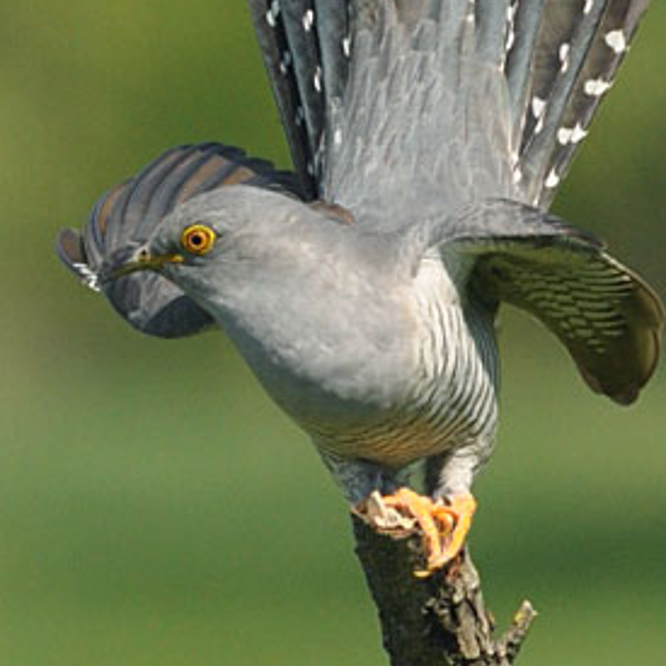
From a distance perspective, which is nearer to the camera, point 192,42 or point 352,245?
point 352,245

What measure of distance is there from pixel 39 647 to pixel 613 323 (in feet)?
111

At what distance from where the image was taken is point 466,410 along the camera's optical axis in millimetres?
10045

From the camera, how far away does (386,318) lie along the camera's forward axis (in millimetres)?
9415

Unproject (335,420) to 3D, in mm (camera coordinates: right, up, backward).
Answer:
(4, -156, -9530)

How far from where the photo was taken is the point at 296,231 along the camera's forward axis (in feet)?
31.0

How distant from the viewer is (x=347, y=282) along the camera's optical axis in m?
9.45

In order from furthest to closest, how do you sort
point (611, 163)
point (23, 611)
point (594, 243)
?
point (611, 163), point (23, 611), point (594, 243)

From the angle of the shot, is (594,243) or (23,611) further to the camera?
(23,611)

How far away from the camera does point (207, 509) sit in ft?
194

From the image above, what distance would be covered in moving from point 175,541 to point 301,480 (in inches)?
321

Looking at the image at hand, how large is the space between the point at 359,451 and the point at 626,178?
160 ft

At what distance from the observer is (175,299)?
36.4ft

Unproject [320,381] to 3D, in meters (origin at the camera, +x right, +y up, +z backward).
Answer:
(-0.02, -0.09, -9.35)

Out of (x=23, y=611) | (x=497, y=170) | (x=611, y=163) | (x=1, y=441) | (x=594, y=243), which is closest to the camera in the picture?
(x=594, y=243)

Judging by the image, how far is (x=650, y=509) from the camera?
52.8 m

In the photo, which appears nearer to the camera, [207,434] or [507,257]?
[507,257]

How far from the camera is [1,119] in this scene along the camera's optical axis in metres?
74.0

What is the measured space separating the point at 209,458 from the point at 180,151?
58.0 m

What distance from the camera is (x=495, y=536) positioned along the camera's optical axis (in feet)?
152

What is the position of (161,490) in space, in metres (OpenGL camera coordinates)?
(-2.03, -1.85, -62.77)

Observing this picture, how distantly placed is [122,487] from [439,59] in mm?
51903

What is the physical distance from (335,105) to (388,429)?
6.71 ft
